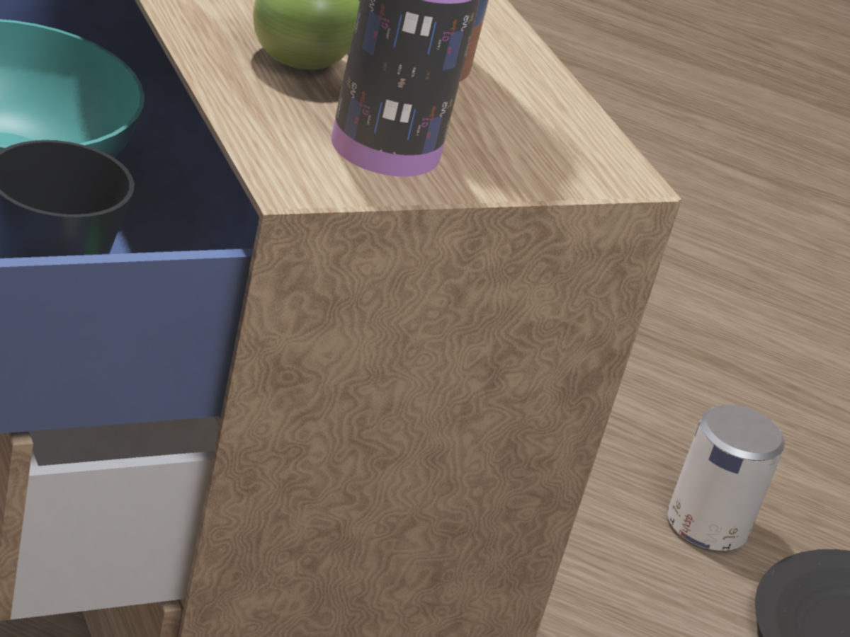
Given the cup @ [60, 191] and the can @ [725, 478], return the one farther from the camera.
the can
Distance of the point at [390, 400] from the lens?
about 1.22 m
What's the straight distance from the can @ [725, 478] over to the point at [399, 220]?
about 0.60 m
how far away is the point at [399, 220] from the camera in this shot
about 1.14 m
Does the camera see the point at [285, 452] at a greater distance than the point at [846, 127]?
no
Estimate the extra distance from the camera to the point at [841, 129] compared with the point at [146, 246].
about 1.12 m
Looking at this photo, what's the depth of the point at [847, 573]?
about 1.68 m
